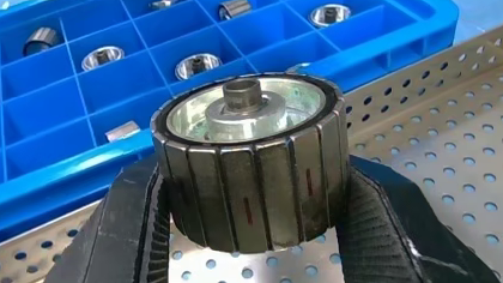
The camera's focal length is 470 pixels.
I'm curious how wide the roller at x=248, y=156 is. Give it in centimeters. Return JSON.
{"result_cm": 3.4}
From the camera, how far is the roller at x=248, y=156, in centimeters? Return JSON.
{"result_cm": 7.6}
